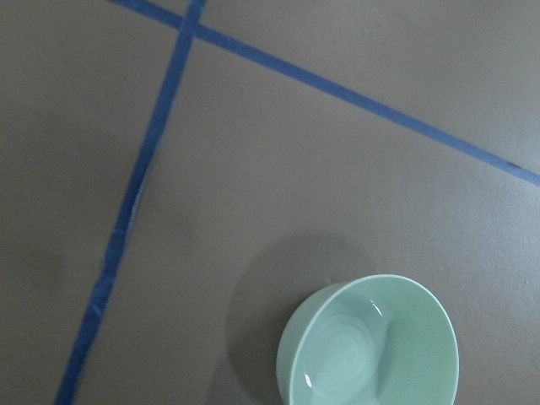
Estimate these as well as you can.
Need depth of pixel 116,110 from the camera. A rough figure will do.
0.22 m
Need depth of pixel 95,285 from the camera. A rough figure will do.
0.22 m
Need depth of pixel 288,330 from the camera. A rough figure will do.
0.25 m
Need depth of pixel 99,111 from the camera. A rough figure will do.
0.22 m
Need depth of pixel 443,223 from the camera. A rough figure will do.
0.31 m
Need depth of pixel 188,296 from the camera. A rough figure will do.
0.23 m
